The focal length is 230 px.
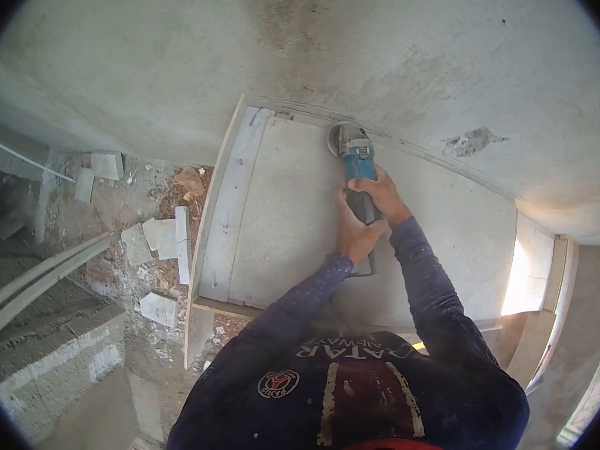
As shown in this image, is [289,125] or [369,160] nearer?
[369,160]

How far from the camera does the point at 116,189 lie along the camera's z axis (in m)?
1.31

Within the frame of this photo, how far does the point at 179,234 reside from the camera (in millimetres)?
1317

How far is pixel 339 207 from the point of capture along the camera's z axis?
0.45 meters

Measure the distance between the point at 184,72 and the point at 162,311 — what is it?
4.679ft

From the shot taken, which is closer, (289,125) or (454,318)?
(454,318)

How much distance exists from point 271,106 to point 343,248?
37.9cm

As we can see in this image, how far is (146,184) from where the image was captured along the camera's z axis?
1331 mm

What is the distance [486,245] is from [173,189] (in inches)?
65.42

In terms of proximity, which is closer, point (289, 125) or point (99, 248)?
point (289, 125)

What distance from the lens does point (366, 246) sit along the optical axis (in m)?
0.41

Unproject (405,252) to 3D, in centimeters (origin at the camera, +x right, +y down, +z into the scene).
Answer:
(20.3, 5.4, 40.8)

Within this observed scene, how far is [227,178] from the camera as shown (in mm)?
506

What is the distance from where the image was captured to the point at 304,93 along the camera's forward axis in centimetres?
43.2

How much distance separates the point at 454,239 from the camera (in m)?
0.55

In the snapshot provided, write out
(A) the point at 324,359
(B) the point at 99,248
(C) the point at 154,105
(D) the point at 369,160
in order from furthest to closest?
(B) the point at 99,248
(C) the point at 154,105
(D) the point at 369,160
(A) the point at 324,359

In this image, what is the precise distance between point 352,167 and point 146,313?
1.59 metres

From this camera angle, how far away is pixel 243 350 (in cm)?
31.7

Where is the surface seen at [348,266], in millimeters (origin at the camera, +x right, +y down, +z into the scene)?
(88, 76, 408)

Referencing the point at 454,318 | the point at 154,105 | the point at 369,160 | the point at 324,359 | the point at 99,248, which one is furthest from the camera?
the point at 99,248

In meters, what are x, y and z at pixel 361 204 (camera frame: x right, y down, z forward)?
(0.118, -0.038, 0.429)

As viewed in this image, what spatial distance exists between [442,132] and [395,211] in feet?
0.82

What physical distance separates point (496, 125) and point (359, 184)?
34.3 cm
